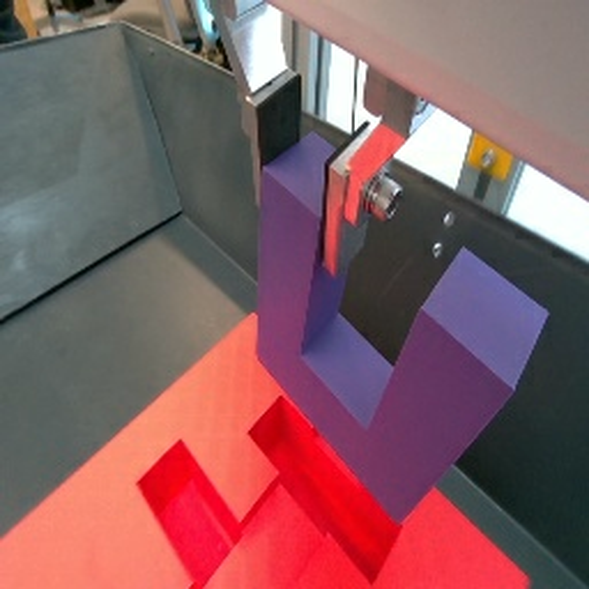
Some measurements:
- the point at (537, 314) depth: 11.2 centimeters
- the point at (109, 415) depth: 31.4 centimeters
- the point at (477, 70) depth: 6.4 centimeters
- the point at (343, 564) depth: 20.2 centimeters
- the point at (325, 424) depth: 18.6 centimeters
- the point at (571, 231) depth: 27.2 centimeters
